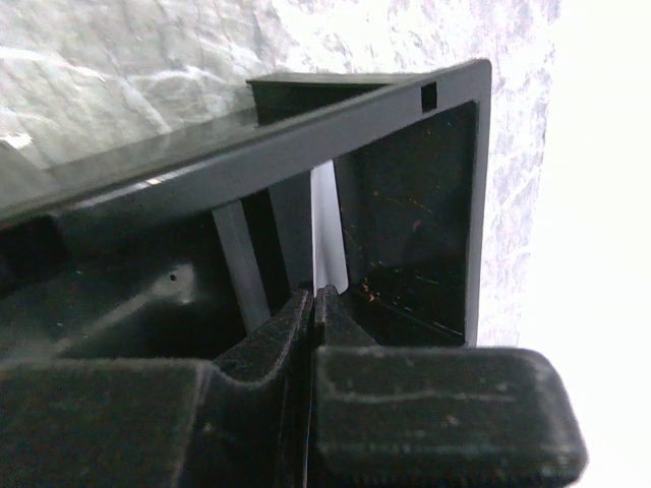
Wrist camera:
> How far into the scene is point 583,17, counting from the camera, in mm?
327 millimetres
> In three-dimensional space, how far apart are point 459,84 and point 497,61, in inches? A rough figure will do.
8 inches
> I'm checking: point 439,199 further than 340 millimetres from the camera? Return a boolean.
False
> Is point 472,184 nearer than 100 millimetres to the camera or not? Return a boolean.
False
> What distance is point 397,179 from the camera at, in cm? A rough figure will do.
16 centimetres
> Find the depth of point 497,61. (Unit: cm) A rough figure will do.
27 centimetres
